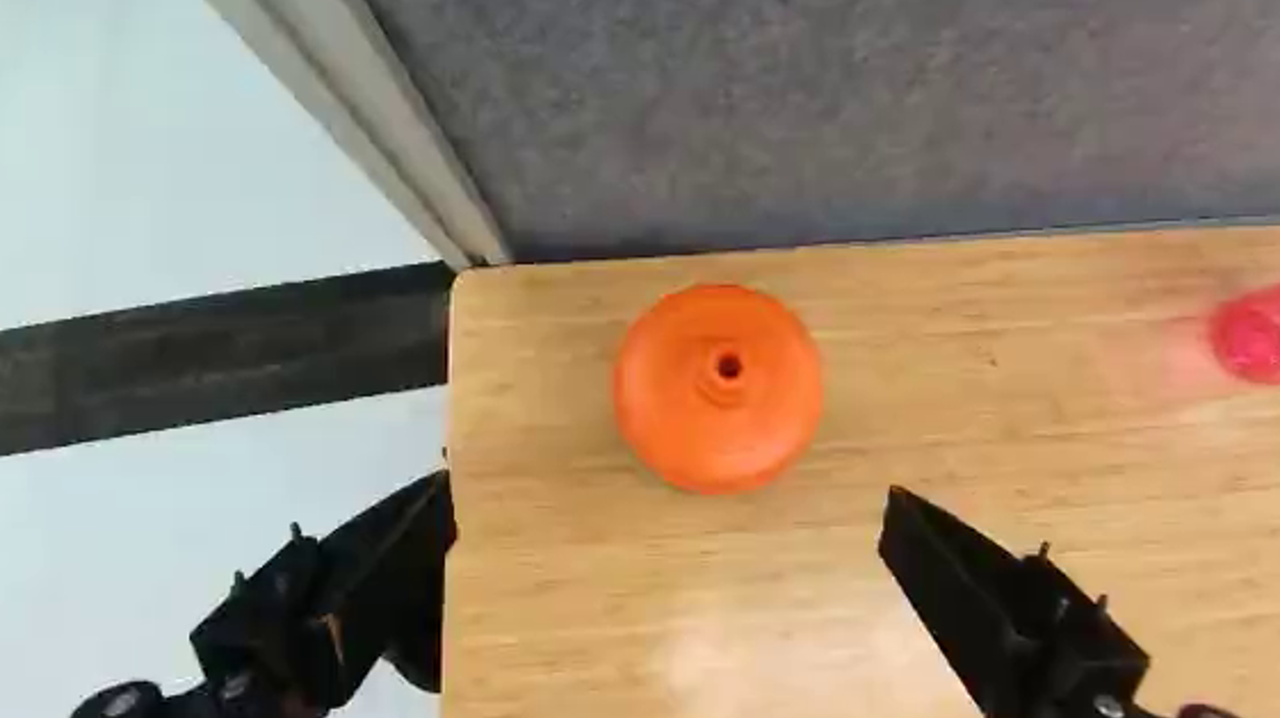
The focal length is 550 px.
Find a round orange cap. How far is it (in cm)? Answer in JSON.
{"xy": [715, 386], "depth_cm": 15.6}
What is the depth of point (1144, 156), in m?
0.346
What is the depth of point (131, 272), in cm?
110.3
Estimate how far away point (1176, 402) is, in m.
0.375
